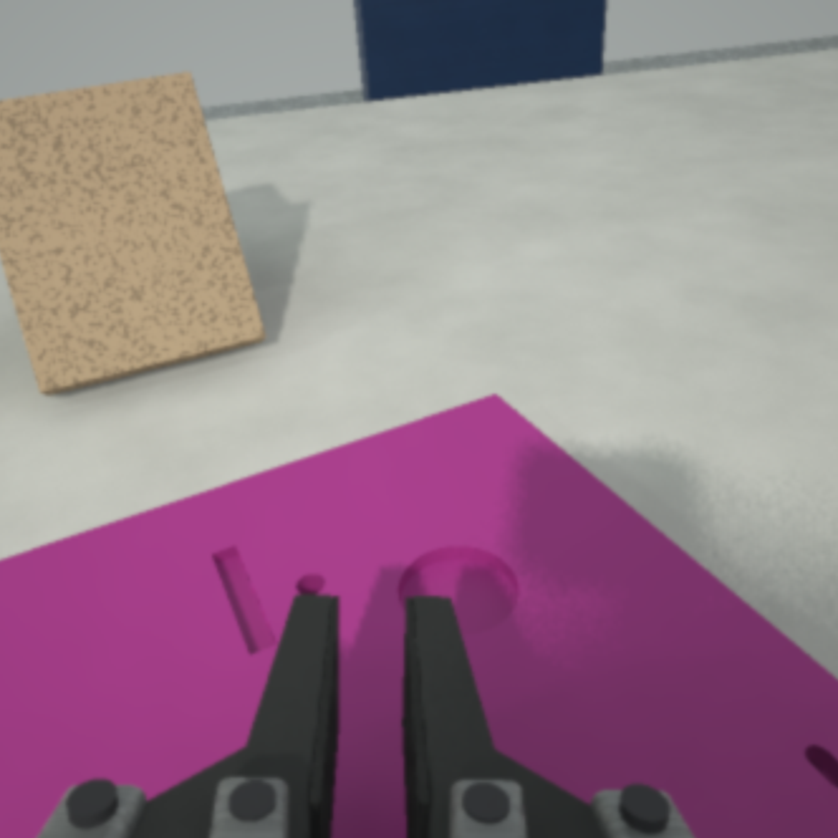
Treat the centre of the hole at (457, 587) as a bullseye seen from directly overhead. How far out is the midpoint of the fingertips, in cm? 4
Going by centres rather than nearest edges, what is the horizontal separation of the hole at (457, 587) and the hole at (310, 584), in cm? 3
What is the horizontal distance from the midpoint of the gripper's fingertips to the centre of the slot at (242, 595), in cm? 5
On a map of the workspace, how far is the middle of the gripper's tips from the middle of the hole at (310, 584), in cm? 4
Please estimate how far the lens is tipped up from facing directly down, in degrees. 56
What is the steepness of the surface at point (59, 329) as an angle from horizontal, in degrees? 57
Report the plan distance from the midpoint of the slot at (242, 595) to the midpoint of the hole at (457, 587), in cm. 5
